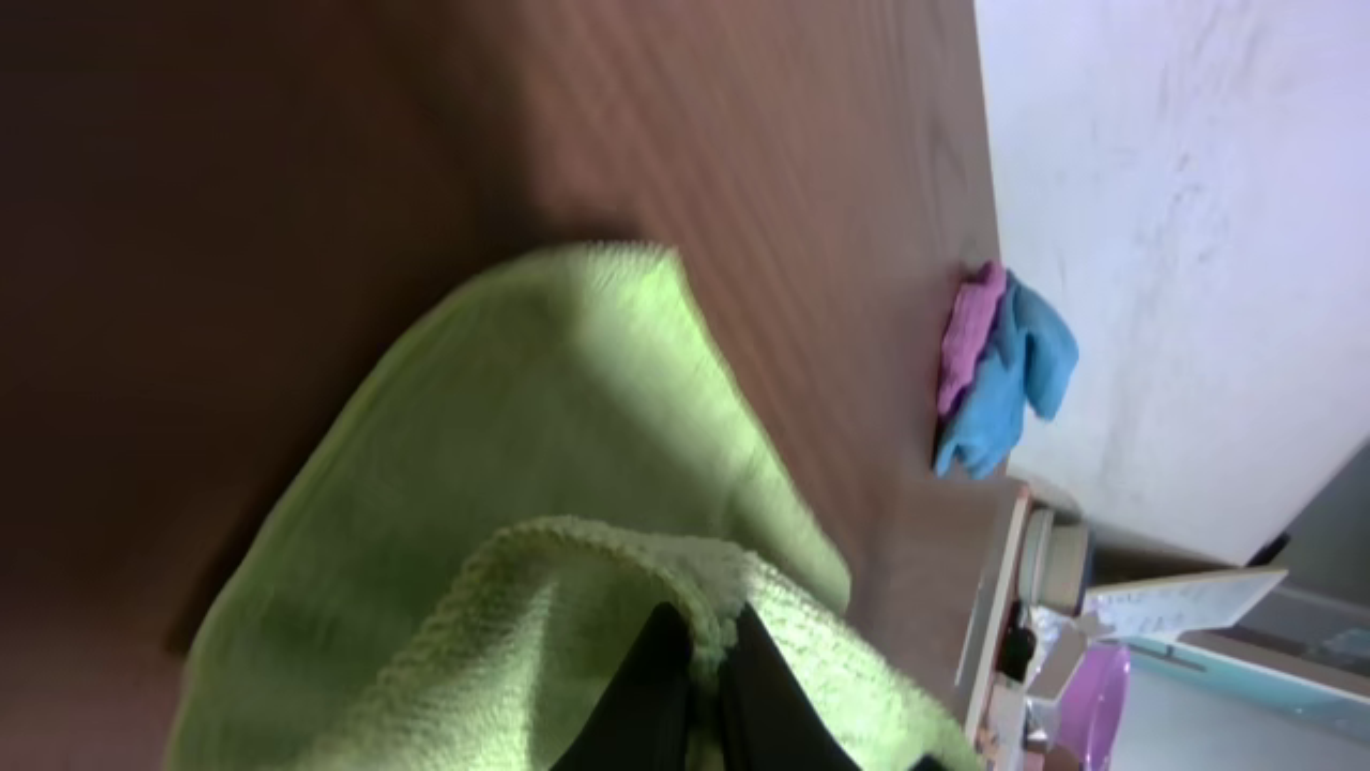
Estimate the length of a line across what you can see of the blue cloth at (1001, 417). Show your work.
True size ≈ 15.1 cm
Edge pixels: (976, 478), (1049, 307)
Apparent size = √((1049 − 976)² + (478 − 307)²) = 186 px
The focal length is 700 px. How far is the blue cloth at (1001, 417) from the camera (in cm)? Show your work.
Distance = focal length × true size ÷ apparent size = 700 × 15.1 ÷ 186 = 56.8 cm
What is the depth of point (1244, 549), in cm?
120.0
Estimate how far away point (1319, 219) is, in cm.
54.5
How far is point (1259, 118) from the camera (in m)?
0.484
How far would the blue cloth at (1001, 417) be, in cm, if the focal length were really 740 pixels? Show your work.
Distance = focal length × true size ÷ apparent size = 740 × 15.1 ÷ 186 = 60.1 cm
